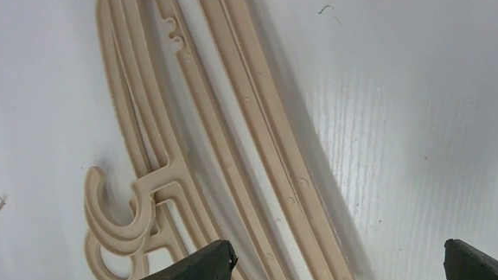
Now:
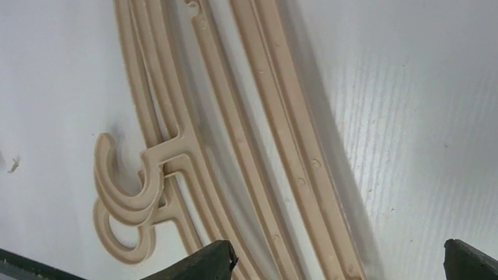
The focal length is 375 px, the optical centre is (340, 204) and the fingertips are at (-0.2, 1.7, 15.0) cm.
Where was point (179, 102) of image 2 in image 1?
[167, 132]
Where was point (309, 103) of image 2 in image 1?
[293, 125]
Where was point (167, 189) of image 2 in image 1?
[159, 217]
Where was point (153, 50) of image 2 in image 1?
[140, 84]
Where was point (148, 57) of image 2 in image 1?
[135, 91]
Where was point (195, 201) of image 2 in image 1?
[188, 226]
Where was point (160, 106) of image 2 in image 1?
[149, 137]
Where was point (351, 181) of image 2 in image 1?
[338, 197]
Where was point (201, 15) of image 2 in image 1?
[185, 49]
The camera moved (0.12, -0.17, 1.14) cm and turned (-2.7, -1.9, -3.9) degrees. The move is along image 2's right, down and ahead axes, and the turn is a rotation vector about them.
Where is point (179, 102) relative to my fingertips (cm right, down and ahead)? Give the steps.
Match in image 1: (167, 132)
Lens distortion: small
Corrected for the turn = (167, 132) rotated by (2.7, 1.9, 3.9) degrees = (186, 103)
Disparity in x = 186 - 179 = 7 px, too small to triangulate
Estimated depth ≈ 29.8 cm
Right of the camera = (x - centre x) × depth / focal length = (179 - 340) × 29.8 / 375 = -12.8 cm
Down from the camera = (y - centre y) × depth / focal length = (102 - 204) × 29.8 / 375 = -8.1 cm
Offset = (right, down, depth) - fingertips = (-12.8, -8.1, 29.8) - (-0.2, 1.7, 15.0) = (-12.6, -9.8, 14.8) cm
Would closing now pinch that exact spot? no
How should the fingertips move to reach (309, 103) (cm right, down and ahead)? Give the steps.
Match in image 1: (293, 125)
Lens distortion: small
Corrected for the turn = (293, 125) rotated by (2.7, 1.9, 3.9) degrees = (311, 104)
Disparity in x = 311 - 309 = 2 px, too small to triangulate
Estimated depth ≈ 26.5 cm
Right of the camera = (x - centre x) × depth / focal length = (309 - 340) × 26.5 / 375 = -2.2 cm
Down from the camera = (y - centre y) × depth / focal length = (103 - 204) × 26.5 / 375 = -7.1 cm
Offset = (right, down, depth) - fingertips = (-2.2, -7.1, 26.5) - (-0.2, 1.7, 15.0) = (-2.0, -8.8, 11.5) cm
Would closing now pinch that exact spot? no
